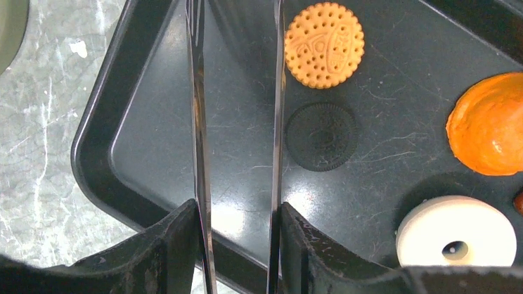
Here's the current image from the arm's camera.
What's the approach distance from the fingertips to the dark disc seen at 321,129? 6cm.
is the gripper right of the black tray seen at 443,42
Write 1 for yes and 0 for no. 0
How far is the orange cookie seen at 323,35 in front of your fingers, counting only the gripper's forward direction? 9cm.
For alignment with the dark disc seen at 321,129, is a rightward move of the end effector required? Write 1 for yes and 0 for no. 1
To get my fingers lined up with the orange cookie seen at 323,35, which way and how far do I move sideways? 5cm right.
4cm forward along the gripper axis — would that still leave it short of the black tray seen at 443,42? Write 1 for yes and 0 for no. 1
